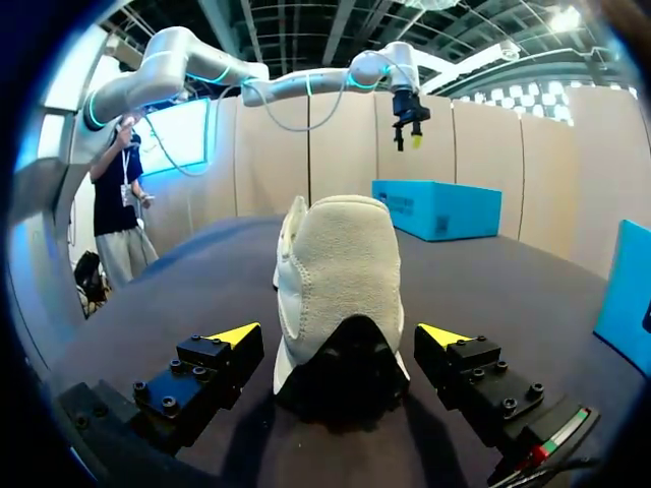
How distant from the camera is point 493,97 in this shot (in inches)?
116.22

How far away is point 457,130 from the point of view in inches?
65.11

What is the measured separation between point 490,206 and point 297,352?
0.630 meters

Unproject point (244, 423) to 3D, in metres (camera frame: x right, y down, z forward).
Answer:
(-0.059, 0.108, 0.090)

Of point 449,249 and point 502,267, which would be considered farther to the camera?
point 449,249

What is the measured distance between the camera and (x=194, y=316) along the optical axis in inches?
7.61

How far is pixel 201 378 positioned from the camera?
0.056 m

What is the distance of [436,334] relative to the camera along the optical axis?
3.50 inches

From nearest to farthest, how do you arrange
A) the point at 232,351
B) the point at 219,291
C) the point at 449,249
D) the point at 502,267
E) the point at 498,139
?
the point at 232,351
the point at 219,291
the point at 502,267
the point at 449,249
the point at 498,139

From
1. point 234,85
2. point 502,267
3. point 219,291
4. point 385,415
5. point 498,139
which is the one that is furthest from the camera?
point 498,139

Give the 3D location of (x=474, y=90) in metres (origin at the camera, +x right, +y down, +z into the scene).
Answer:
(3.324, -3.938, 3.380)

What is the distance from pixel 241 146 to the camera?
1647mm

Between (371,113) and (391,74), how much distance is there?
1501mm

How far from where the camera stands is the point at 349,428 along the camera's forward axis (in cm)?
9.4

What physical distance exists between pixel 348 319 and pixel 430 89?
6129 mm

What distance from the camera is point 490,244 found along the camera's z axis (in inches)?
17.64

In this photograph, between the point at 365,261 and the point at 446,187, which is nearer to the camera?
the point at 365,261

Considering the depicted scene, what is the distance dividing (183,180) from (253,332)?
2.156 meters

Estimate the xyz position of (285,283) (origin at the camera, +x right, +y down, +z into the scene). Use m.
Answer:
(-0.028, 0.017, 0.108)

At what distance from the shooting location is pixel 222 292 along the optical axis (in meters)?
0.252

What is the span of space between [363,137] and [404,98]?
1405 mm

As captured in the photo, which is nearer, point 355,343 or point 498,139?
point 355,343

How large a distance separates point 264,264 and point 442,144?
207.9cm
